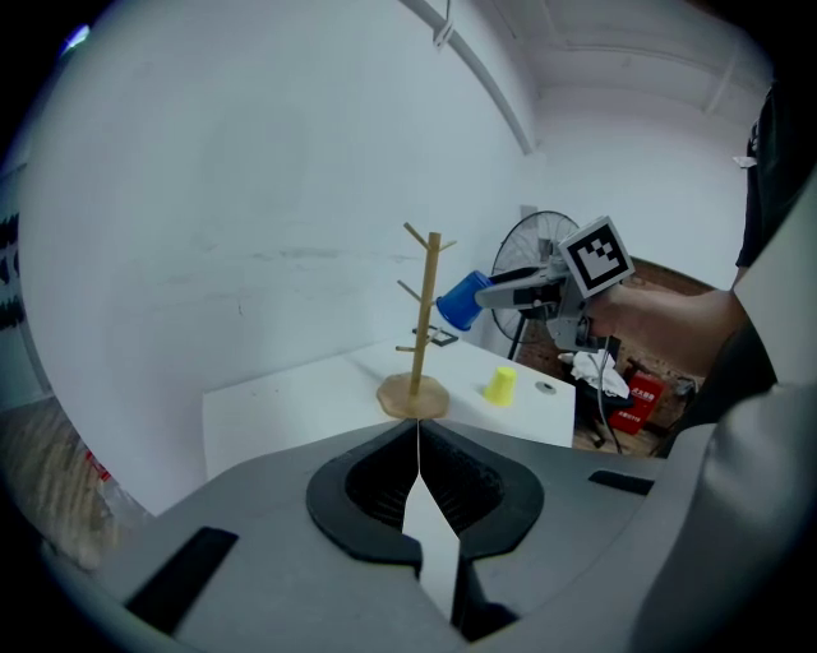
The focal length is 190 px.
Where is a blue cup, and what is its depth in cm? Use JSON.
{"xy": [457, 305], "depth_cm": 27.6}
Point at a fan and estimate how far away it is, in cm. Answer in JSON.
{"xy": [531, 241], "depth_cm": 91.3}
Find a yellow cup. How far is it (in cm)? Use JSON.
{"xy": [498, 393], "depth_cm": 42.0}
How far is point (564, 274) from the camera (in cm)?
17.3
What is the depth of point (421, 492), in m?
0.222
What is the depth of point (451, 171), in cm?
65.6
